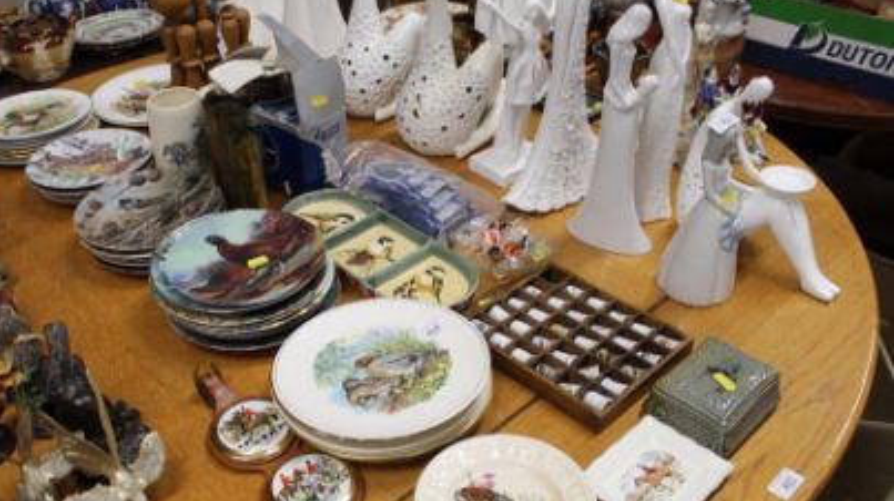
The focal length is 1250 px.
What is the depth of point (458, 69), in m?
1.86
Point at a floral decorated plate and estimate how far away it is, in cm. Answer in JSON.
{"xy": [380, 371], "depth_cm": 145.4}
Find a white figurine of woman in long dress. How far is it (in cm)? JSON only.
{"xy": [566, 85], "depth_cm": 171.1}
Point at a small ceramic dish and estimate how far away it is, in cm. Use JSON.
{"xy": [657, 477], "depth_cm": 134.2}
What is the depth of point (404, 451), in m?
1.38
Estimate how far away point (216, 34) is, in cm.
190.6
